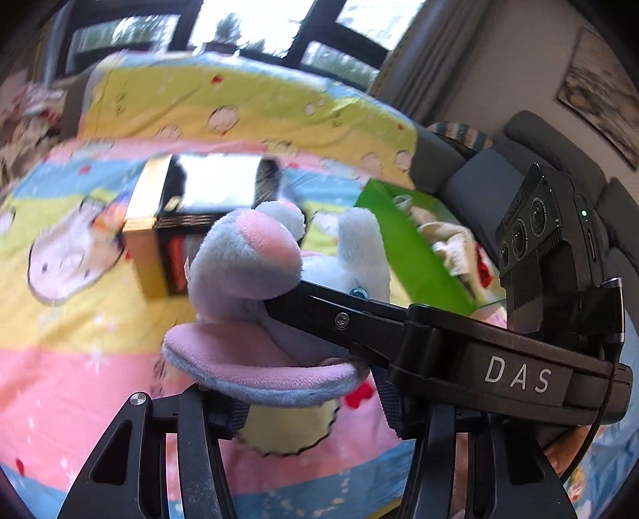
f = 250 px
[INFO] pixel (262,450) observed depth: 13.7 cm
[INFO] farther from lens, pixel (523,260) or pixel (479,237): Pixel (479,237)
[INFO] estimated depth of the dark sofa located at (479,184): 72.8 cm
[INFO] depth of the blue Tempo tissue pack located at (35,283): Not in view
